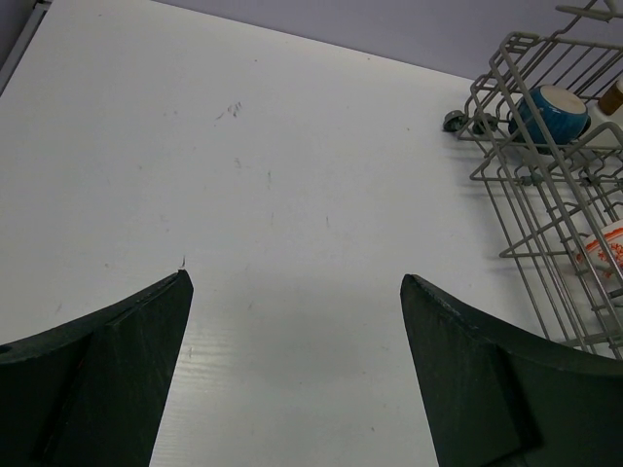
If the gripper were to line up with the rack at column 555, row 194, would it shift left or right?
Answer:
right
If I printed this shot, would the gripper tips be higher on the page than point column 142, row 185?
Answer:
no
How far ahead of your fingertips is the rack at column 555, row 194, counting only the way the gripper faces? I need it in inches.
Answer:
7.3 inches
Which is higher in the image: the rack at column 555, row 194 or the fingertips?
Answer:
the rack at column 555, row 194
